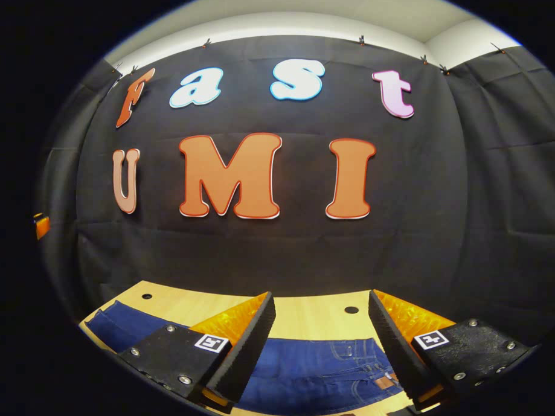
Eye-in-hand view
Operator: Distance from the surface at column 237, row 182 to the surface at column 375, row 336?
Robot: 654 mm.
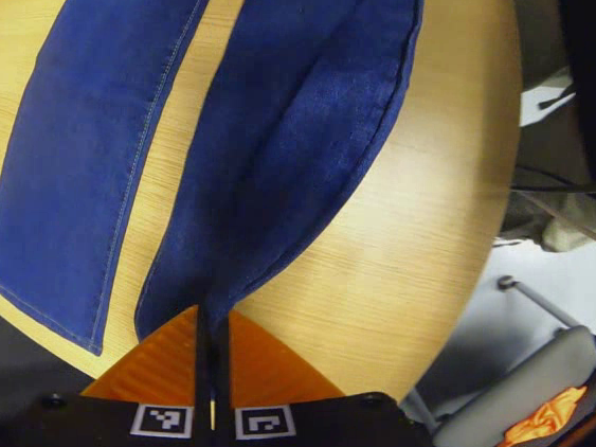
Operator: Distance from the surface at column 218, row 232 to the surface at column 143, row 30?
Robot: 143 mm.
